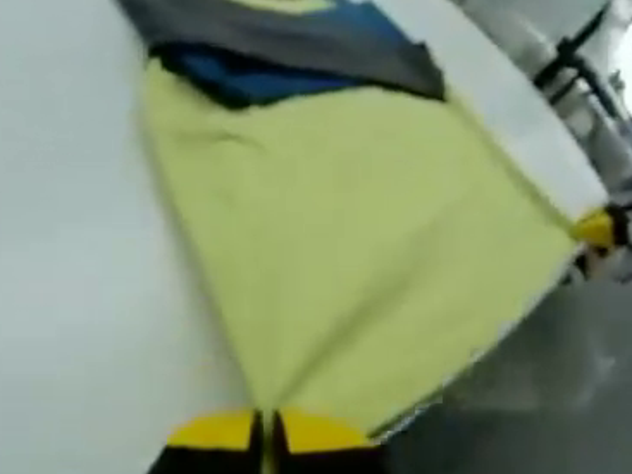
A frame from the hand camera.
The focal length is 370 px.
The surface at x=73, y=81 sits 18.4 centimeters from the camera.
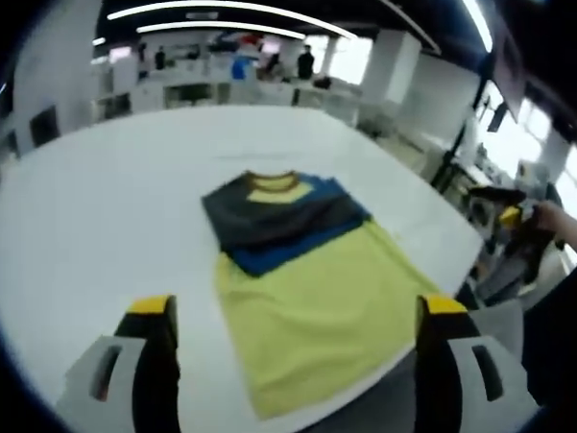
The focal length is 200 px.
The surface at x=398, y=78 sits 299.9 centimeters from the camera.
